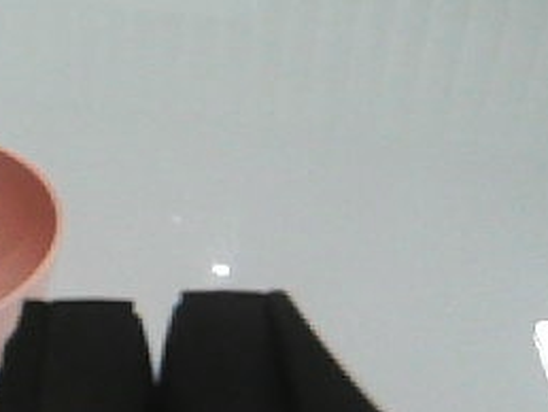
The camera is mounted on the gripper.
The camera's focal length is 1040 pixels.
The z-distance from the camera to the point at 164,368 is 11cm.
The direct distance between the point at 438,162 and the point at 546,37 works out to 22cm.
The Euclidean distance from the point at 196,145 to the point at 459,183 measures 13cm.
Looking at the point at 546,37 and the point at 396,224, the one further back is the point at 546,37.
Relative to the camera, the point at 196,145 sits at a depth of 55cm.
